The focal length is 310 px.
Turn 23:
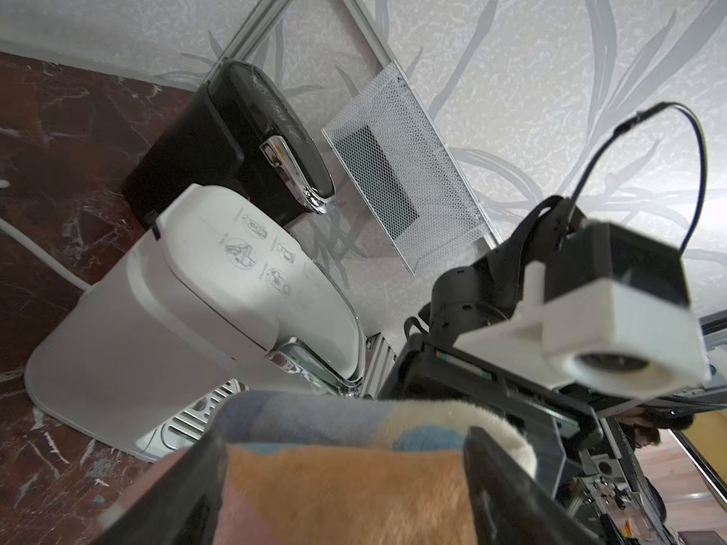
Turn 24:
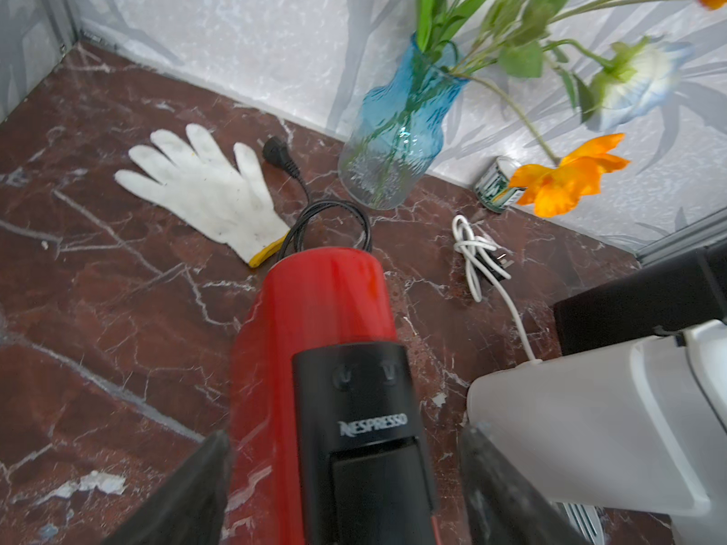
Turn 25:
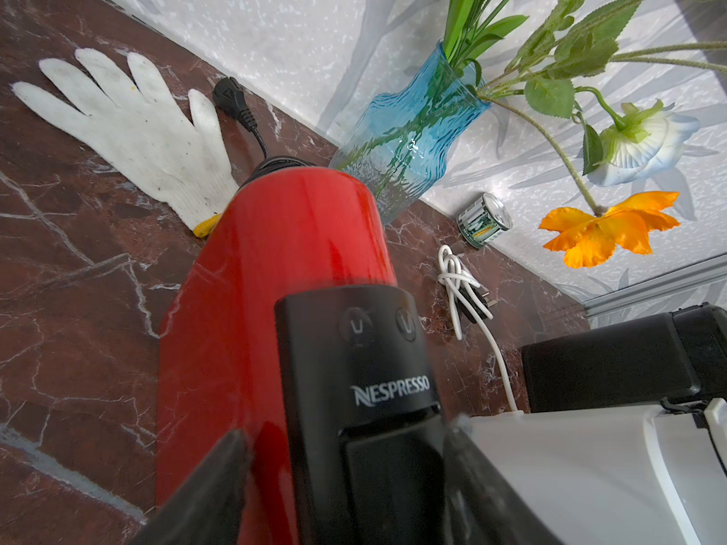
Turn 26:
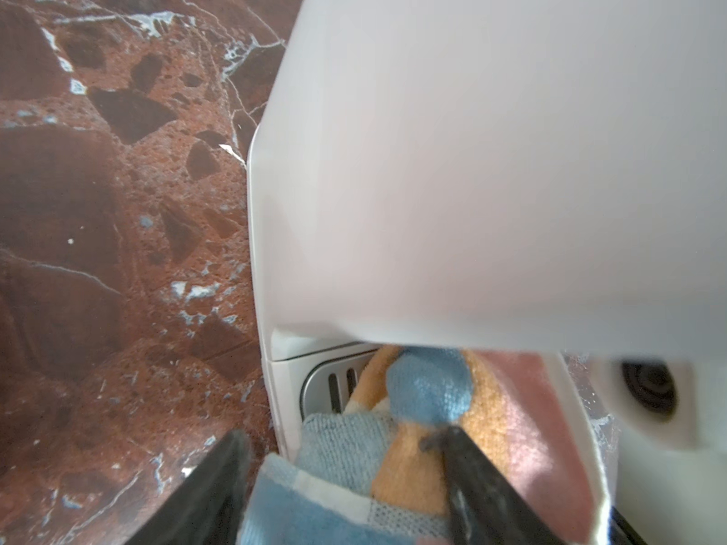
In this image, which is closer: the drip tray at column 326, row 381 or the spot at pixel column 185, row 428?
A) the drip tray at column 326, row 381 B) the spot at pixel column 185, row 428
B
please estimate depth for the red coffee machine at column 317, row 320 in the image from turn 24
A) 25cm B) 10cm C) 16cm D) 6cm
C
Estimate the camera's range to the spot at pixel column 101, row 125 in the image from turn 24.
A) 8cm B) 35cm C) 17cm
B
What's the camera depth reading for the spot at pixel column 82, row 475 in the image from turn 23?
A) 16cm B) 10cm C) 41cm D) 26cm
D
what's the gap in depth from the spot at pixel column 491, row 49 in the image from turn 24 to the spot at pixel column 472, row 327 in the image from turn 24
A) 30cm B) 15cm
B
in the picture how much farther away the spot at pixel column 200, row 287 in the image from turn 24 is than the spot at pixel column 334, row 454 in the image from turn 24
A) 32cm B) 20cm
B
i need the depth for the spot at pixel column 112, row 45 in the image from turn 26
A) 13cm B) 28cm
A
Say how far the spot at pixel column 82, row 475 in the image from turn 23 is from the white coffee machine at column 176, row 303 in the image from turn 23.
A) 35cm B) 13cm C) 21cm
C
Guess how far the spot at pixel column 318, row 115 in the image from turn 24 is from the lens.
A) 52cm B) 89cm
A
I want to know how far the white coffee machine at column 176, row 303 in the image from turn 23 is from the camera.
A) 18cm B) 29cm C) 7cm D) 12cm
A
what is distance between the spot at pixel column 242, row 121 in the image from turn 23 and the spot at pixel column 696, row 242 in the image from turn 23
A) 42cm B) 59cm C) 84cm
C
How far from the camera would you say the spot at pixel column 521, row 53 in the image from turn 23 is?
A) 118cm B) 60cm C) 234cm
B
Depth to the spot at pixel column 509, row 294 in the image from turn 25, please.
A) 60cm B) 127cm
A
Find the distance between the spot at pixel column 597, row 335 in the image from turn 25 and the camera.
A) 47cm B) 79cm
A
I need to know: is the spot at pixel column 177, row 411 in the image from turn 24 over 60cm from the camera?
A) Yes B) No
B
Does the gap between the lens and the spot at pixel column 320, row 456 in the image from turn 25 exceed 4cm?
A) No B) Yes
B
